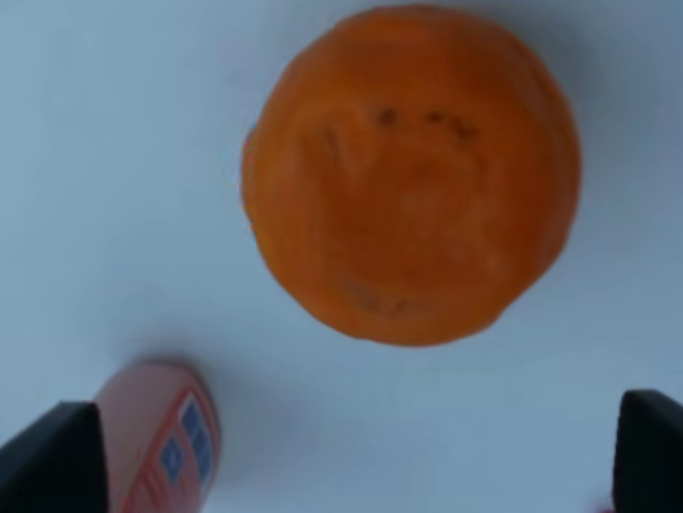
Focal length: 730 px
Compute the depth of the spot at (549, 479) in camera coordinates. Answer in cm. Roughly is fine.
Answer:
24
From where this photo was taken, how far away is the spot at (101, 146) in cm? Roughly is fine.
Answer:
21
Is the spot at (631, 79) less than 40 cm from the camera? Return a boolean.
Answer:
true
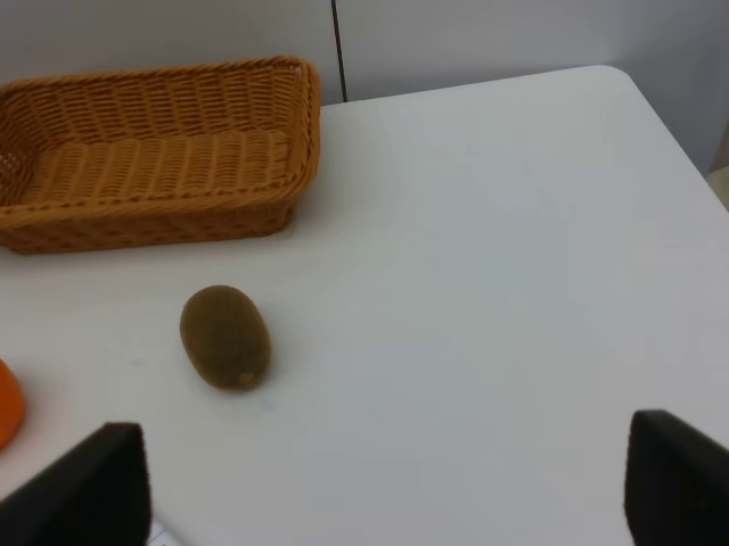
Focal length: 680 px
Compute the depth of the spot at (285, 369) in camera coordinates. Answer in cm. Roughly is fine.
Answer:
46
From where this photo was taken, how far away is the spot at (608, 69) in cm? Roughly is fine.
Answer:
71
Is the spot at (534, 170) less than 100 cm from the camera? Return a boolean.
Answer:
true
